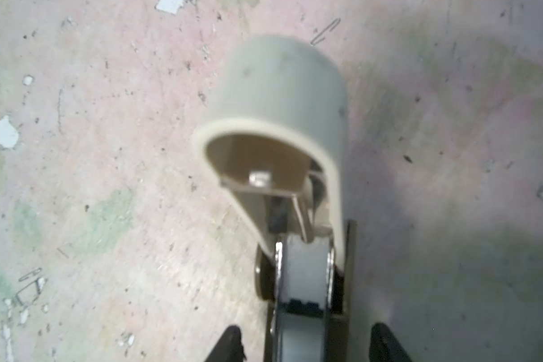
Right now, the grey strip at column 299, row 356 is 0.5 cm from the gripper tips.
